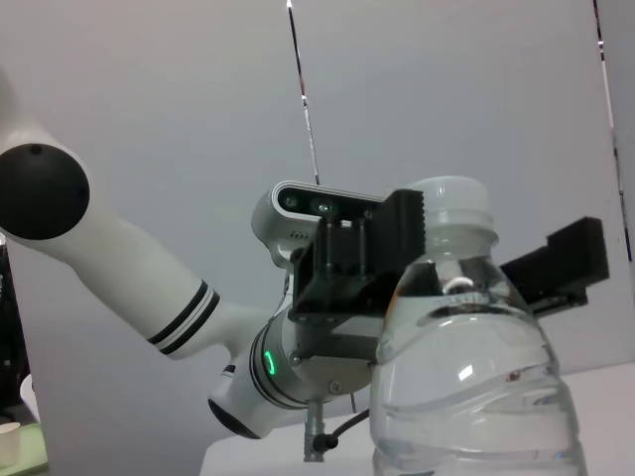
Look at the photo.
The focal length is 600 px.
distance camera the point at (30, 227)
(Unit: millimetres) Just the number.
385
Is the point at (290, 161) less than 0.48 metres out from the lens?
no
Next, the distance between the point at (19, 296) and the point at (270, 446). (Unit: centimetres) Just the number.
37.8
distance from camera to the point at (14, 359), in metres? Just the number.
3.194
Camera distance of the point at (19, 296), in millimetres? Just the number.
786
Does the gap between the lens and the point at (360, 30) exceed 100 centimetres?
no
